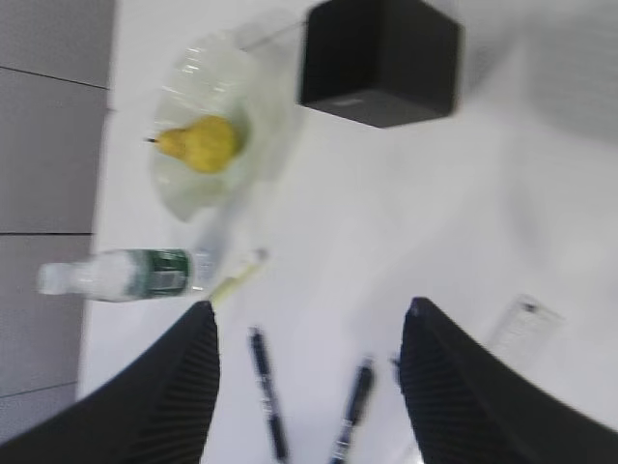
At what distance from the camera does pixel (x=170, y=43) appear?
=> Approximately 27.3 inches.
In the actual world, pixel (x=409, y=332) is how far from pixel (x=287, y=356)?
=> I'd say 14.9 inches.
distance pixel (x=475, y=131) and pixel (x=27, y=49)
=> The distance is about 40.6 inches.
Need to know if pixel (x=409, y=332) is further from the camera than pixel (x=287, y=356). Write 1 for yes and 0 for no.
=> 0
